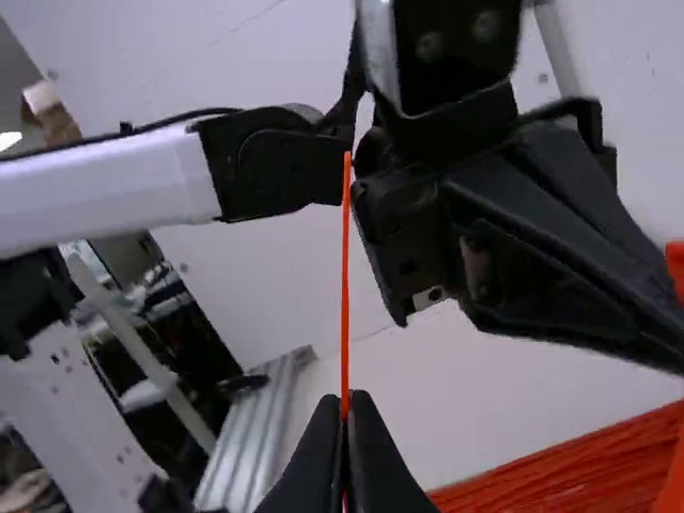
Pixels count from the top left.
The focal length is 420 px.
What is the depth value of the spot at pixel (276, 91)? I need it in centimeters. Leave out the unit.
69.6
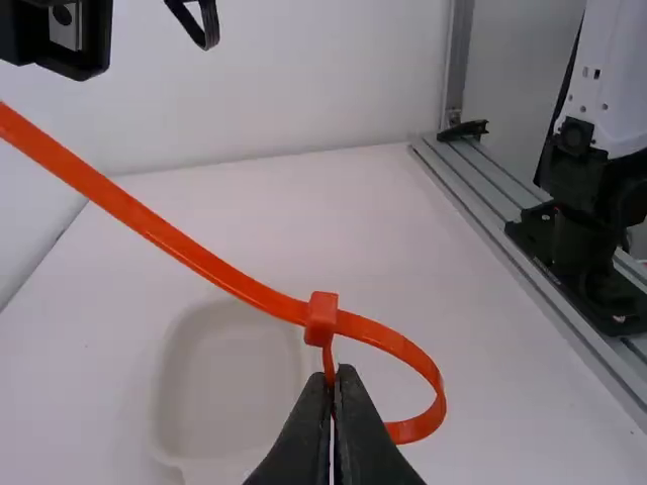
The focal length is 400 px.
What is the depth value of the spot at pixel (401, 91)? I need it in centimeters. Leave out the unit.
85.2
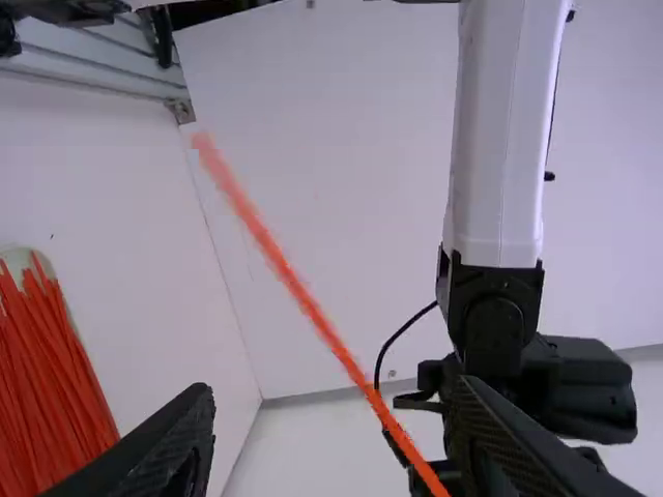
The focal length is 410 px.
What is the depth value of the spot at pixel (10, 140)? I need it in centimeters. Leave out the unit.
40.9
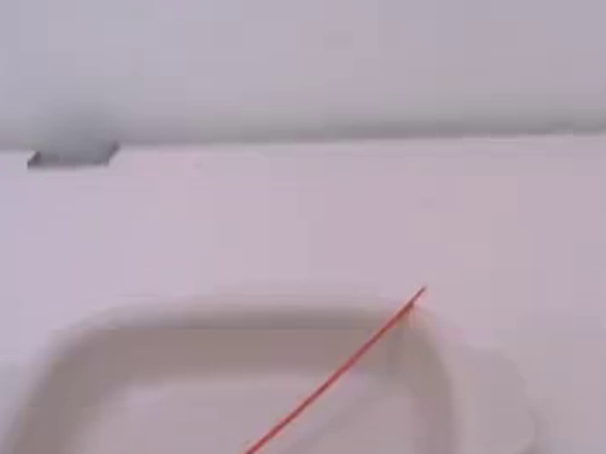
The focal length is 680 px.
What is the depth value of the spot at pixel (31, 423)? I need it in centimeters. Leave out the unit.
29.5
